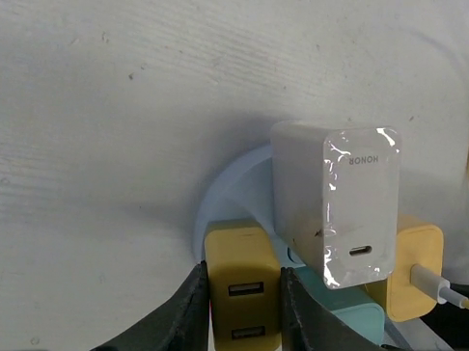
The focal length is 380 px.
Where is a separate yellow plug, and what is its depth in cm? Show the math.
Location: (420, 245)
Edge pixels: (390, 316), (434, 225)
Size in pixels = sqrt((434 - 390)**2 + (316 - 225)**2) = 101 px
Real size ~ 4.2 cm
Distance = focal length * real size / size in pixels = 380 * 4.2 / 101 = 15.8 cm
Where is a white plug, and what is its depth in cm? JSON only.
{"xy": [336, 172], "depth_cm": 11.6}
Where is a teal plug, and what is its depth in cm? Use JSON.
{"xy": [351, 303], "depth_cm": 15.3}
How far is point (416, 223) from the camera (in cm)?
15.2
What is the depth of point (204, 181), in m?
0.198
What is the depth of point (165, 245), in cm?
20.2
